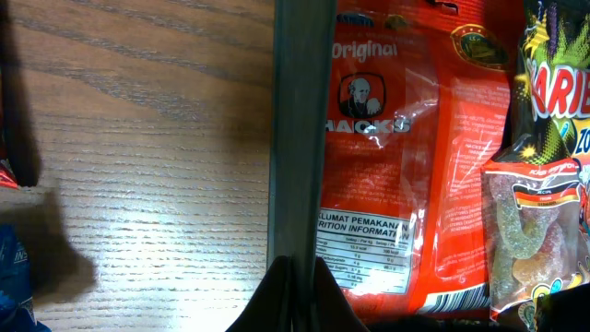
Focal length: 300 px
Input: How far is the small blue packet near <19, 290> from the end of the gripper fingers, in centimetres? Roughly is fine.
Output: 11 cm.
